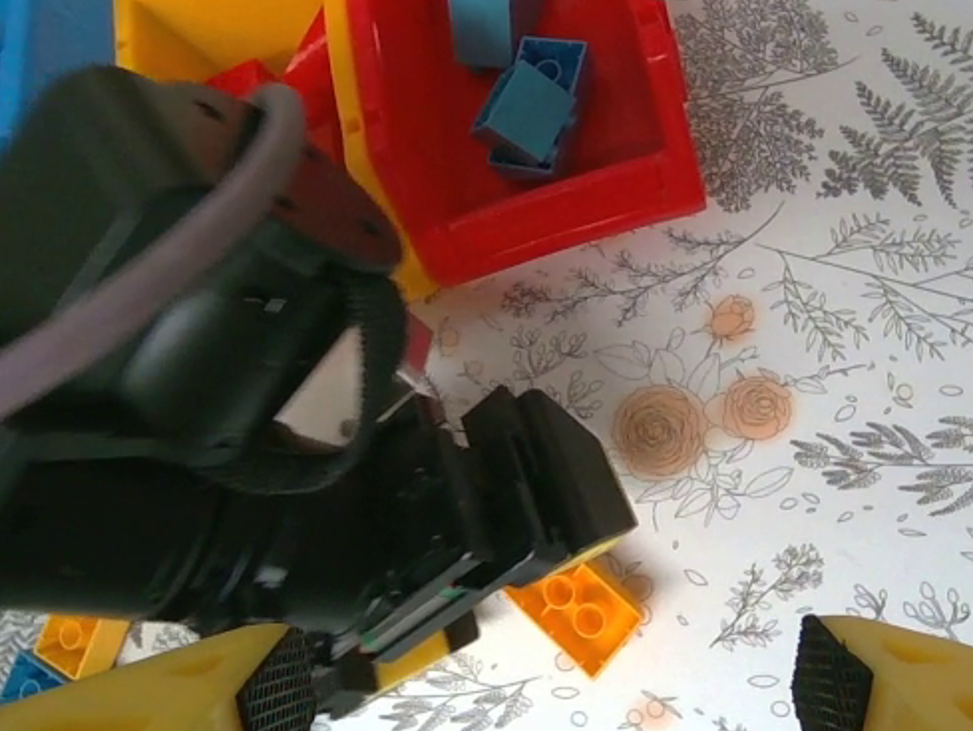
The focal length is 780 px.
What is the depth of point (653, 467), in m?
0.326
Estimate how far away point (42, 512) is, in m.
0.155
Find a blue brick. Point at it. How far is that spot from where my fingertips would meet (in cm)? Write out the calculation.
Where the fingertips would meet: pixel (552, 656), depth ≈ 9.3 cm
Blue brick: pixel (494, 0), depth ≈ 35.2 cm
Forward = object depth − fingertip depth = 35.2 − 9.3 = 25.9 cm
Right of the fingertips ≈ -2.3 cm
Down from the fingertips ≈ -19.9 cm
Straight-line distance = √(forward² + right² + down²) = √(25.9² + (-2.3)² + (-19.9)²) = 32.7 cm
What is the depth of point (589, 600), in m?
0.303
